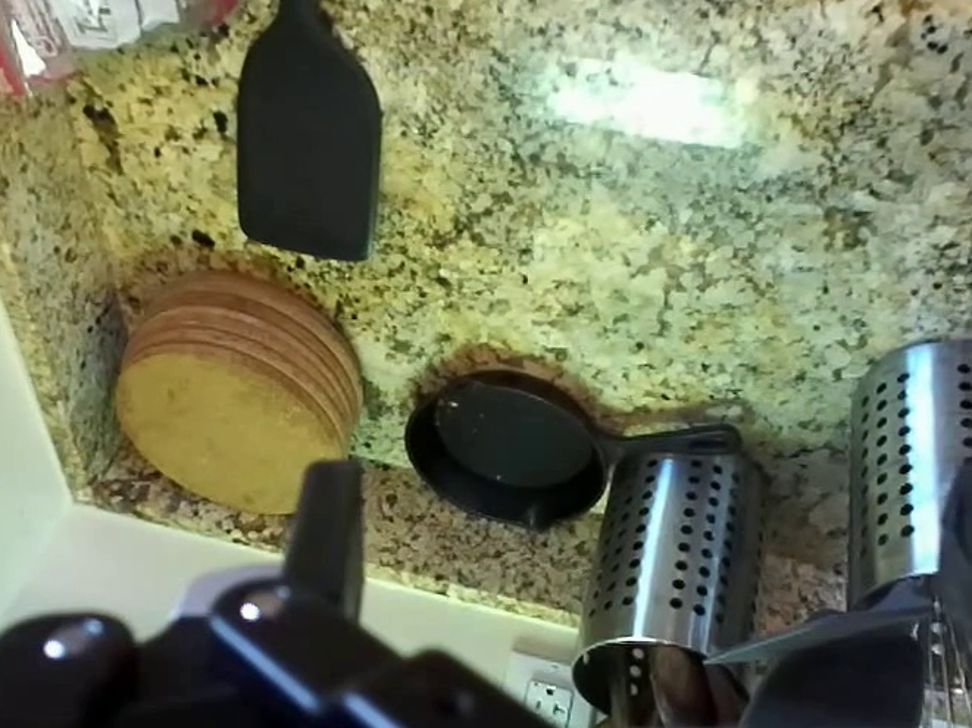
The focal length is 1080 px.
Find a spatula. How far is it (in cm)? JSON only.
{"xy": [309, 116], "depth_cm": 66.6}
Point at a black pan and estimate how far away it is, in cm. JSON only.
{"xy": [512, 452], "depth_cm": 84.1}
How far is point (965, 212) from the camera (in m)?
0.607
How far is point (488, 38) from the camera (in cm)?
60.8
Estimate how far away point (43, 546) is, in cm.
86.4
